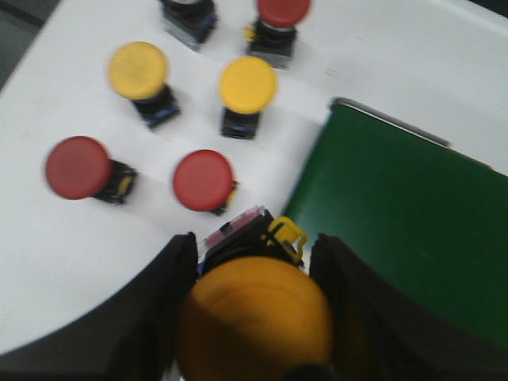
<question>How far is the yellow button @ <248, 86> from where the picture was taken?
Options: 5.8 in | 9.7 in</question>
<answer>9.7 in</answer>
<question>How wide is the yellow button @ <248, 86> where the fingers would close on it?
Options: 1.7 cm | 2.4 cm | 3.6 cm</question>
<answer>3.6 cm</answer>
